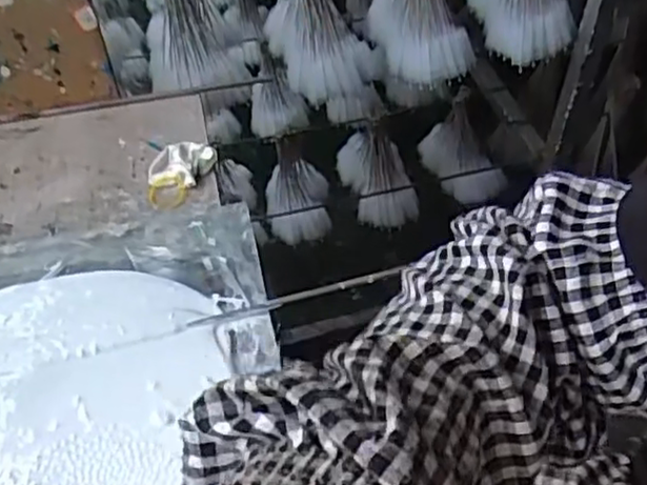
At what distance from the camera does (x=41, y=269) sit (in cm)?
55.6

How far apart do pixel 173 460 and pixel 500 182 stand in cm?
90.0

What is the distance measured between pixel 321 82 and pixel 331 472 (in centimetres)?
72.3

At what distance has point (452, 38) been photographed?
0.877m

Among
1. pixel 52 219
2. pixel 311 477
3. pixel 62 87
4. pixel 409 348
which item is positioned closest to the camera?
pixel 311 477

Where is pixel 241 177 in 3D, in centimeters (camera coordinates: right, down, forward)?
(-14.0, -11.2, 125.3)

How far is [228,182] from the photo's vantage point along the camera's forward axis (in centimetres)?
123.8

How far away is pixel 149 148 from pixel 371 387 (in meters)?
0.454

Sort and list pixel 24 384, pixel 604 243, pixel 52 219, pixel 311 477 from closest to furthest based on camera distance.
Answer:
1. pixel 311 477
2. pixel 604 243
3. pixel 24 384
4. pixel 52 219

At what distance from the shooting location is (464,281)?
0.320 metres

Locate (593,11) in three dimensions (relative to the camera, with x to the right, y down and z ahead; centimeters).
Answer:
(33.2, -28.4, 86.7)

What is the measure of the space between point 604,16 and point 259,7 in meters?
0.751

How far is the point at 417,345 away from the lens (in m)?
0.270

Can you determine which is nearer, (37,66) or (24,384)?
(24,384)

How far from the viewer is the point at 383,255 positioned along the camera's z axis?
56.86 inches

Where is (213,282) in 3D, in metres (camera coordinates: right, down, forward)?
(-0.082, 0.030, 0.545)

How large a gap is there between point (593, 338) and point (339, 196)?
101.2 centimetres

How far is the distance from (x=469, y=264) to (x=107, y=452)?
0.884 ft

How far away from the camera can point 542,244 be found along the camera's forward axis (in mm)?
309

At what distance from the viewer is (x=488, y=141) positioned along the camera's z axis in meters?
1.521

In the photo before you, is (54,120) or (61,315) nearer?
(61,315)

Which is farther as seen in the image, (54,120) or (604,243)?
(54,120)

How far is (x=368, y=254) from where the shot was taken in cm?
143.5
